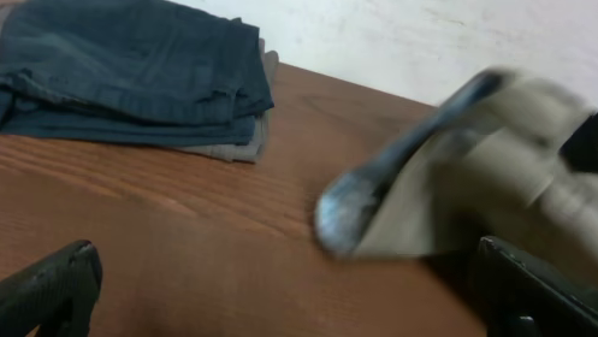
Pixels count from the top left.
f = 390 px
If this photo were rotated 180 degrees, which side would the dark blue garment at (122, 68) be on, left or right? right
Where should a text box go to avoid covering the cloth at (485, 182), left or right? left
